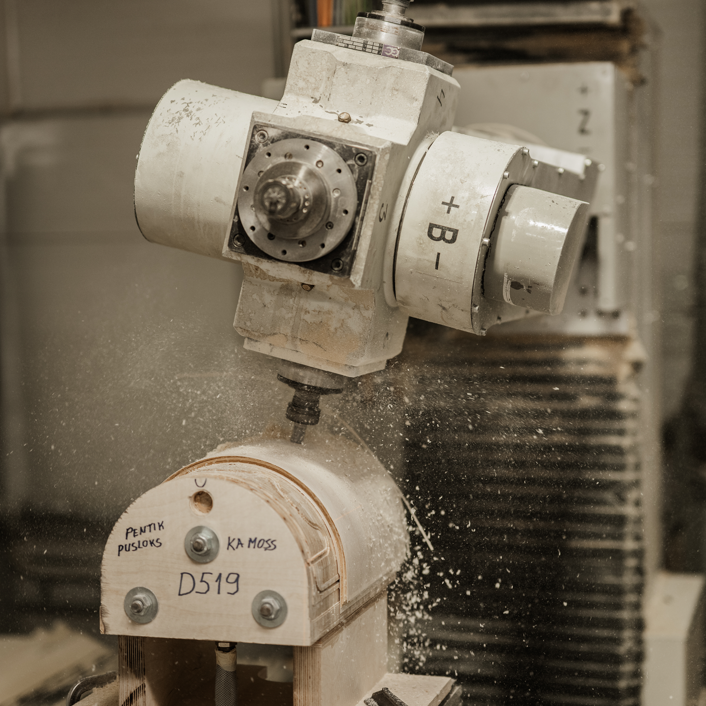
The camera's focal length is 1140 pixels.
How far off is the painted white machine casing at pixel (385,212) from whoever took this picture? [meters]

Seen from the camera, the painted white machine casing at pixel (385,212) lies at a depth of 1.729 meters.

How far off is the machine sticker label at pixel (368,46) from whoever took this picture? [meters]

Seen from the camera, the machine sticker label at pixel (368,46) lies at a depth of 1.746 meters.

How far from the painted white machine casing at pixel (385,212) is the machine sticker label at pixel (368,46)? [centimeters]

The real-world distance between the machine sticker label at pixel (368,46) and the painted white machine casing at pixel (385,212) is approximately 26.0 centimeters.

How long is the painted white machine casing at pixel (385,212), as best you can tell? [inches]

Judging from the image, the painted white machine casing at pixel (385,212) is about 27.1 inches long.

